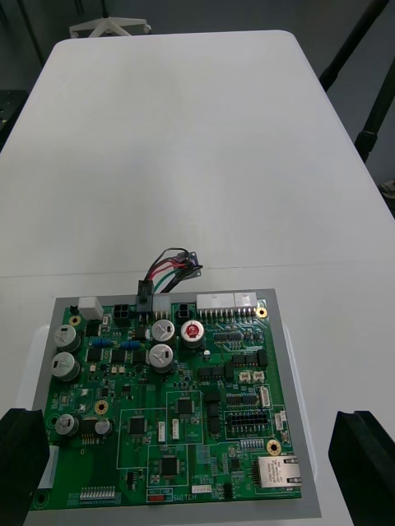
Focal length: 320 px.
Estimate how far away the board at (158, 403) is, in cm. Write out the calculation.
Actual span ≈ 17.3 cm
Edge pixels: (46, 408), (282, 399)
Span in pixels = √((282 − 46)² + (408 − 399)²) = 236 px
Distance from the camera = focal length × actual span / span in pixels = 320 × 17.3 / 236 = 23.5 cm
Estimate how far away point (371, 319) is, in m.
0.411
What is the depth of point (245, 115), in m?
0.720
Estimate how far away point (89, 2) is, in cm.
330.7
